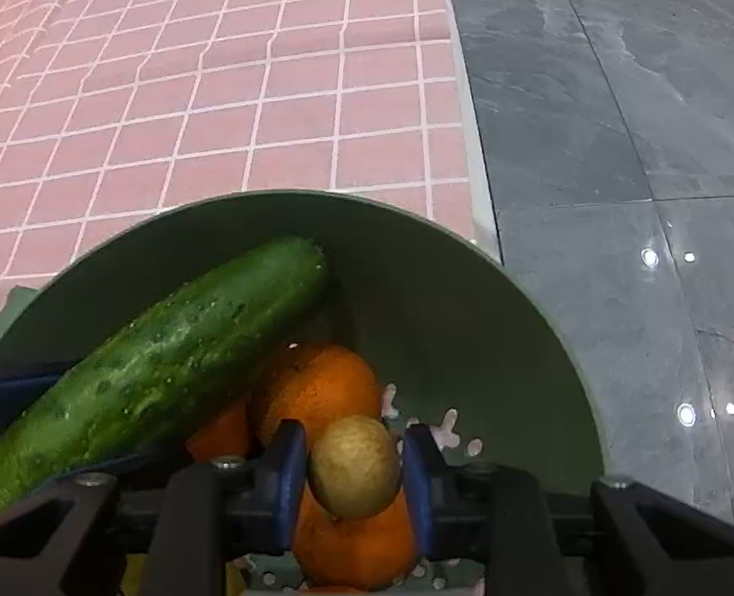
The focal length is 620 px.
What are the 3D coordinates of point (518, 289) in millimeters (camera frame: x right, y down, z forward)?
(42, -2, 169)

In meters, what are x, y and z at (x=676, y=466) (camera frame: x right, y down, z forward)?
(0.332, 0.181, 0.596)

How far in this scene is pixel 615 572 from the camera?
2.89 inches

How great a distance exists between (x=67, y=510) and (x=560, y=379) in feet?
0.41

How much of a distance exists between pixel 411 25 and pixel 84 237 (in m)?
0.24

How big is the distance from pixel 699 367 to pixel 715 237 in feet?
0.64

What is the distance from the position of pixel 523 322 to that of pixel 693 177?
0.77 metres

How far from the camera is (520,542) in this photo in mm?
74

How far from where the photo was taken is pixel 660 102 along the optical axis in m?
0.88

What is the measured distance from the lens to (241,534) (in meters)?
0.09

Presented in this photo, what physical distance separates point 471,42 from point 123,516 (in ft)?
3.49

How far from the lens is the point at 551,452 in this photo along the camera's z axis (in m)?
0.17

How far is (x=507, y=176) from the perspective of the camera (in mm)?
838

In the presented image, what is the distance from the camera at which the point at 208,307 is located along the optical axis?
0.583 feet

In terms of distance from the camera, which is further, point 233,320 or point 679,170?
point 679,170

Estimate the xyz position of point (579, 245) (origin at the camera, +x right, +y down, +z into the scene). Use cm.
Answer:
(27.0, -6.6, 76.2)

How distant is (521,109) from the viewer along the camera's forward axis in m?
0.91

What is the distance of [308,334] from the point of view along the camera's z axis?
221mm

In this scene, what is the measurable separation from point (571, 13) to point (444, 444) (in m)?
1.04

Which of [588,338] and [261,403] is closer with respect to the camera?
[261,403]

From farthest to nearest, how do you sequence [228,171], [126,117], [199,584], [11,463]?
1. [126,117]
2. [228,171]
3. [11,463]
4. [199,584]

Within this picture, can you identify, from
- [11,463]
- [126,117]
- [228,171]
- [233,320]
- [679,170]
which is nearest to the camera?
[11,463]

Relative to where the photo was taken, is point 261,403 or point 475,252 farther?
point 261,403
